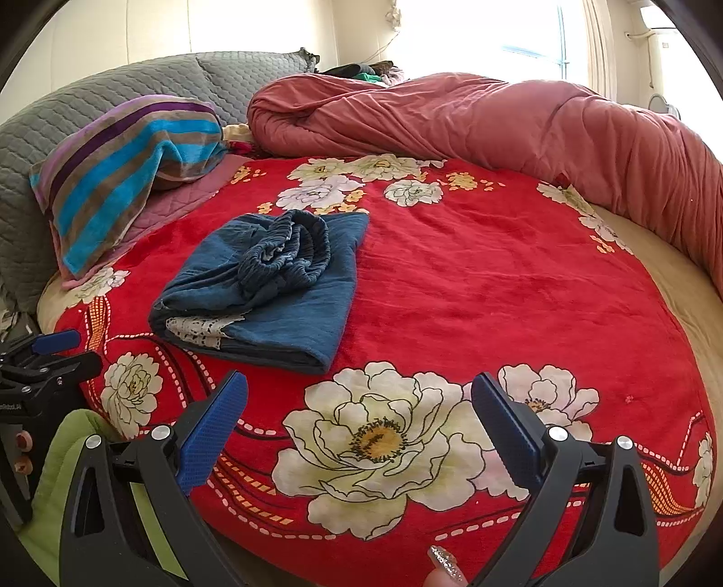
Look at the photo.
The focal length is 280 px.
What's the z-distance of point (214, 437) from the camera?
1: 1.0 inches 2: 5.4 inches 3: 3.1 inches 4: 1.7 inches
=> 3
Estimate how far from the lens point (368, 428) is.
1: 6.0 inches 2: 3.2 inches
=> 1
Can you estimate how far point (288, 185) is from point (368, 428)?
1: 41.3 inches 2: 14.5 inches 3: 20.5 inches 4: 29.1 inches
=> 3
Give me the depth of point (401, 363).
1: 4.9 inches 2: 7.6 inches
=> 2
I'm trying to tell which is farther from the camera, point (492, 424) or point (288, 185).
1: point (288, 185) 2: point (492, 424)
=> 1
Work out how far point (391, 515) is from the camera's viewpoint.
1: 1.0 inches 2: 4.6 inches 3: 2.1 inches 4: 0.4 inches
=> 2
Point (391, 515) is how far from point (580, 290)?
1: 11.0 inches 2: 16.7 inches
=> 1
